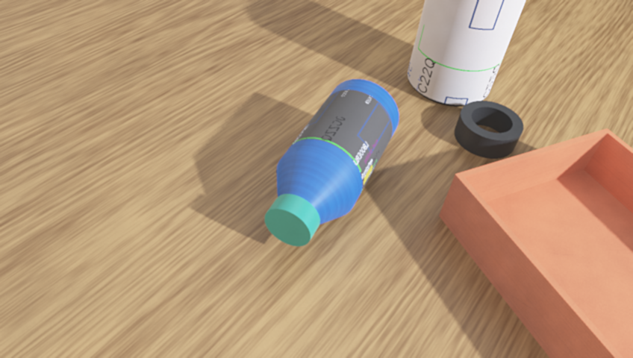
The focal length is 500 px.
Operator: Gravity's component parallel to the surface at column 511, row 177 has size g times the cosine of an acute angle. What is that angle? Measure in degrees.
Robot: ~0°
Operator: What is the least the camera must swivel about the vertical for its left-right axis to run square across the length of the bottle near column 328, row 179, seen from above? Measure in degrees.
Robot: ~20°
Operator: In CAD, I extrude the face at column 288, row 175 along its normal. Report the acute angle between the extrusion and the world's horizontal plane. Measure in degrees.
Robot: ~41°
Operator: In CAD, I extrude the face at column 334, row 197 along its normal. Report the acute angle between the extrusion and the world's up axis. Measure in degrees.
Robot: ~63°
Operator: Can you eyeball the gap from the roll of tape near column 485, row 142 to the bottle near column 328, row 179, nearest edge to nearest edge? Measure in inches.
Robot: ~2.3 in
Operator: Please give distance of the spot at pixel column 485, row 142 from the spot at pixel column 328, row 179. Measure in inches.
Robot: ~5.9 in
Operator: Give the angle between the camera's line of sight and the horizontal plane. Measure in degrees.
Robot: ~46°
